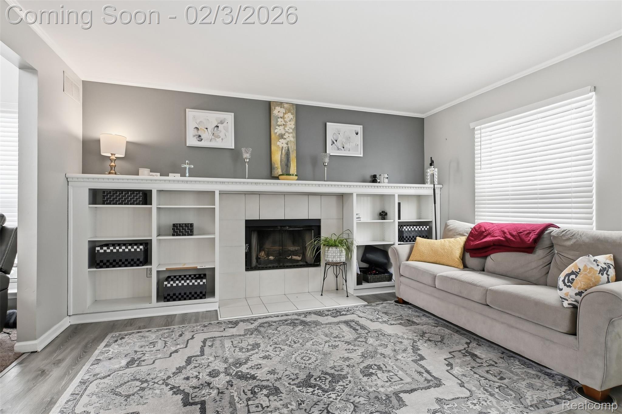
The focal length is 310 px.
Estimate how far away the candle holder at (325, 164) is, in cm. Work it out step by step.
Endpoints: (325, 152), (325, 180)
Real size: about 34.6 cm
Size in the image = 180 - 152 = 28 px
Depth = focal length * real size / size in the image = 310 * 34.6 / 28 = 383.1 cm
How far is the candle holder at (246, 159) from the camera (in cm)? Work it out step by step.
Endpoints: (246, 147), (246, 178)
Real size: about 35.3 cm
Size in the image = 178 - 147 = 31 px
Depth = focal length * real size / size in the image = 310 * 35.3 / 31 = 353.0 cm
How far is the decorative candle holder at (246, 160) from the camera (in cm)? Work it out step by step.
Endpoints: (246, 147), (246, 178)
Real size: about 35.2 cm
Size in the image = 178 - 147 = 31 px
Depth = focal length * real size / size in the image = 310 * 35.2 / 31 = 352.0 cm
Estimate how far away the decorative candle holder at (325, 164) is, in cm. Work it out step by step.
Endpoints: (325, 152), (325, 180)
Real size: about 34.5 cm
Size in the image = 180 - 152 = 28 px
Depth = focal length * real size / size in the image = 310 * 34.5 / 28 = 382.0 cm
